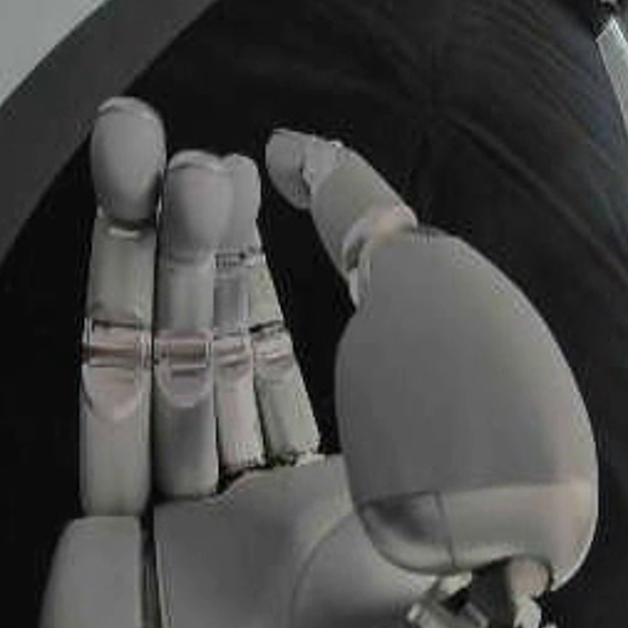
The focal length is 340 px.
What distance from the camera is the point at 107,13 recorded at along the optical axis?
8.33 inches

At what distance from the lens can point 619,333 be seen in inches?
35.23

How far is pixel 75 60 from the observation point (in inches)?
8.22

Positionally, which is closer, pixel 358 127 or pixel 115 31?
pixel 115 31

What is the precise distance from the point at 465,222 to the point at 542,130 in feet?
2.273

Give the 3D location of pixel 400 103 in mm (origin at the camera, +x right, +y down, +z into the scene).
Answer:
(267, -514, 914)

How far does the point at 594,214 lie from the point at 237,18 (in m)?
1.469

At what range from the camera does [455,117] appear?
3.135 ft

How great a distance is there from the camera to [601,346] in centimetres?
85.3

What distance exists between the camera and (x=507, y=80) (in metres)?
1.123

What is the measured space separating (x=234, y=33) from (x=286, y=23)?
0.178 metres

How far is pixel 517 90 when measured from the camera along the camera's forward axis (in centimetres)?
112.1

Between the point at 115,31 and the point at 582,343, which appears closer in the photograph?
the point at 115,31

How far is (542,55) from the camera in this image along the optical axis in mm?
1319

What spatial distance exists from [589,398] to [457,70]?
39.93 inches

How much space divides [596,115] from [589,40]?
1.134m

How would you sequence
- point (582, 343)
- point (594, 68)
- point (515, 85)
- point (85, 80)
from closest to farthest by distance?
point (85, 80), point (582, 343), point (515, 85), point (594, 68)

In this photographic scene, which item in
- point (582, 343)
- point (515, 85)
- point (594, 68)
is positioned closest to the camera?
point (582, 343)

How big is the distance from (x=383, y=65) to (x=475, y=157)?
1.255 ft

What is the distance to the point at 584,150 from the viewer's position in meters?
1.166

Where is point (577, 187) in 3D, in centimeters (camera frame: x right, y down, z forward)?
(106.3, -38.2, 105.2)

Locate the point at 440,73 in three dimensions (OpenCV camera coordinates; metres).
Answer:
(0.452, -0.678, 1.005)

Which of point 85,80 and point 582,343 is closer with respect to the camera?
point 85,80
